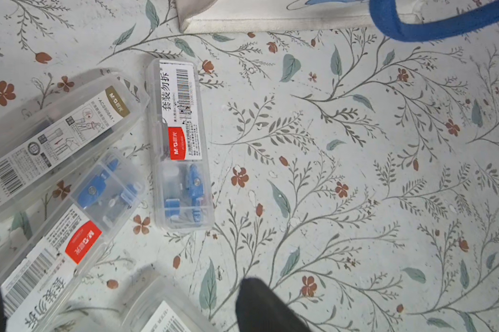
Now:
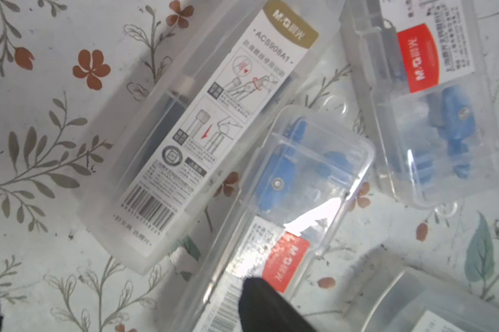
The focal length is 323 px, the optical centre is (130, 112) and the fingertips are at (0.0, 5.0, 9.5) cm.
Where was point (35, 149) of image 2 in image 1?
out of view
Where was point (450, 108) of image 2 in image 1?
[191, 177]
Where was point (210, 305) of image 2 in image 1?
[25, 260]
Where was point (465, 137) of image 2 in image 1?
[198, 197]
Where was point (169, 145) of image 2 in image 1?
[34, 142]
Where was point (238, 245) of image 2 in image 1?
[58, 221]
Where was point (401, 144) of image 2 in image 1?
[165, 189]
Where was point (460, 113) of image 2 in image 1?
[195, 181]
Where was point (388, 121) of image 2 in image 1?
[160, 173]
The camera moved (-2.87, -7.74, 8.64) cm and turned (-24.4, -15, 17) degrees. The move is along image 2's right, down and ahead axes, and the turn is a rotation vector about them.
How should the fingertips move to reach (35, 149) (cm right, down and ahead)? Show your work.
Same point in image 1: out of view, so can't triangulate
Estimated depth ≈ 15.2 cm
Right of the camera = (x - centre x) × depth / focal length = (35 - 130) × 15.2 / 323 = -4.5 cm
Down from the camera = (y - centre y) × depth / focal length = (149 - 112) × 15.2 / 323 = 1.7 cm
Offset = (right, down, depth) - fingertips = (-4.5, 1.7, 15.2) - (0.0, 5.0, 9.5) = (-4.5, -3.3, 5.7) cm
Between the fingers? no
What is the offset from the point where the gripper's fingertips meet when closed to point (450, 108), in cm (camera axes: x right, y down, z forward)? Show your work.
Same point in image 1: (191, 177)
Lens distortion: small
Corrected for the turn = (191, 177) rotated by (24.4, 15, -17) degrees = (285, 1)
Disparity in x = 285 - 450 = -165 px
Pixels from centre = 285 - 130 = 155 px
Depth = (focal length × move right - pixels from centre × move ahead) / disparity = (323 × (-2.87) - 155 × 8.64) / (-165) = (-927.01 - 1339.2) / (-165) = -2266.21 / (-165) = 13.7 cm
Right of the camera = (x - centre x) × depth / focal length = (450 - 130) × 13.7 / 323 = 13.6 cm
Down from the camera = (y - centre y) × depth / focal length = (108 - 112) × 13.7 / 323 = -0.2 cm
Offset = (right, down, depth) - fingertips = (13.6, -0.2, 13.7) - (0.0, 5.0, 9.5) = (13.6, -5.2, 4.2) cm
Between the fingers? no
